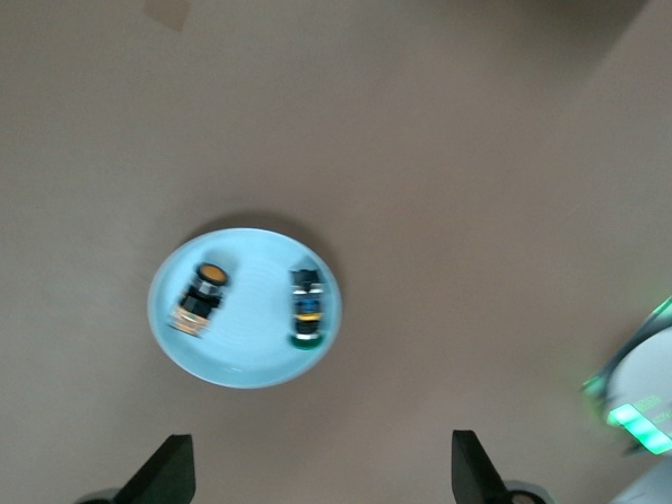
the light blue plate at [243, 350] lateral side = left
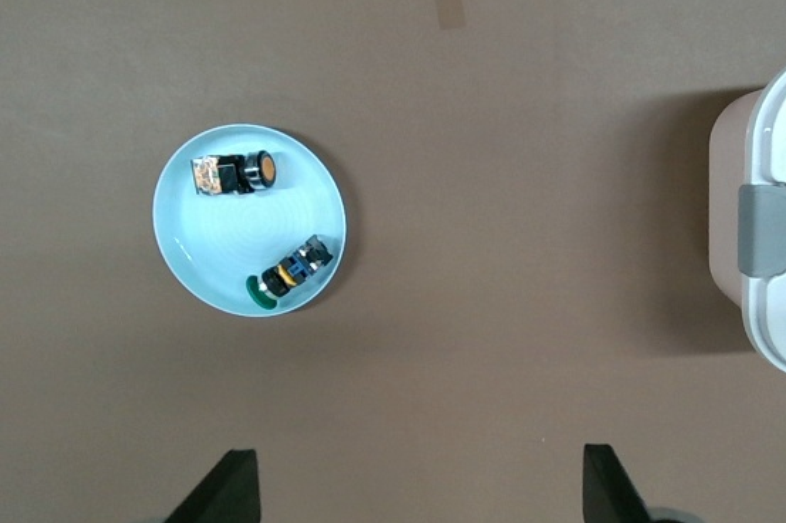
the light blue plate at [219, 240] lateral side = left
